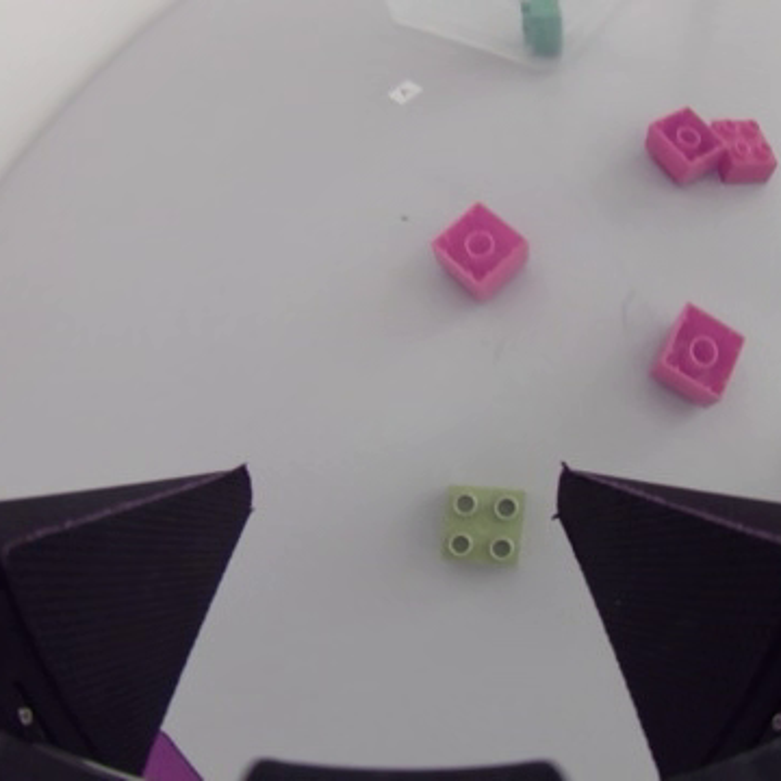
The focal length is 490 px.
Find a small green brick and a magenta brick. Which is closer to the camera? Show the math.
Small green brick: at (482, 521), depth: about 18.2 cm
Magenta brick: at (686, 148), depth: about 20.6 cm
Depths: 18.2 < 20.6
Answer: small green brick
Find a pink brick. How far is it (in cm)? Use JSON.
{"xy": [699, 350], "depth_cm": 18.3}
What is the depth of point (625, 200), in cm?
22.6
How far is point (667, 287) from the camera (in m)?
0.209
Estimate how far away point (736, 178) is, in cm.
20.9
